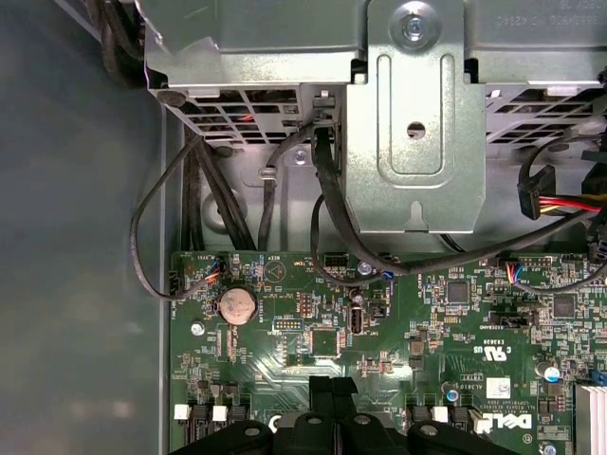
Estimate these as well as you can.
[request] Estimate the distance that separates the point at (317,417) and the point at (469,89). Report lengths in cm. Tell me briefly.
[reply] Close to 11.8 centimeters.
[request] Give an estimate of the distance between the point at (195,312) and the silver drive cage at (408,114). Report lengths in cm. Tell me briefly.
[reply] Around 15.6 centimeters, point to point.
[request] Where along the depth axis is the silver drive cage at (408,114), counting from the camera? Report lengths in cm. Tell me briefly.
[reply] It's roughly 13.0 centimeters from the lens.
